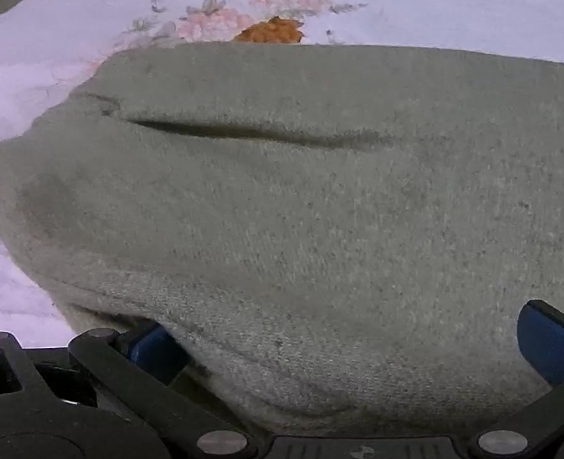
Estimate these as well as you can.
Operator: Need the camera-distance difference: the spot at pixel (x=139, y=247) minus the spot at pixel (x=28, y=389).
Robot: The spot at pixel (x=139, y=247) is farther by 8.1 centimetres.
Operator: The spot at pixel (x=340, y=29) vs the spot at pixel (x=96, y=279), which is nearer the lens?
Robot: That's the spot at pixel (x=96, y=279).
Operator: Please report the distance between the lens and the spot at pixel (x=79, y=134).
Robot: It's about 21.2 centimetres away.
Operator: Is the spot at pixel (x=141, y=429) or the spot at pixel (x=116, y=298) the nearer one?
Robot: The spot at pixel (x=141, y=429) is closer.
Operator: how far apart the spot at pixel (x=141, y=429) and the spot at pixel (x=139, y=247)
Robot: My estimate is 9.5 centimetres.
